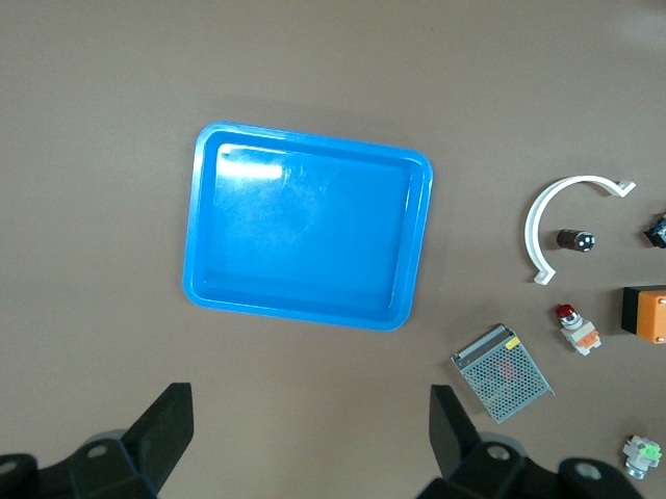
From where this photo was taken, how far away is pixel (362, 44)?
56.9 centimeters

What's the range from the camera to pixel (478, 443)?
11.3 centimeters

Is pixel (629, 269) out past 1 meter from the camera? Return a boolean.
false

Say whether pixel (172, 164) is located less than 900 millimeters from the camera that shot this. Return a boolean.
true

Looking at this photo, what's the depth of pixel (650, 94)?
59.4 centimeters

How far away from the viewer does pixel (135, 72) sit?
56.2 centimeters

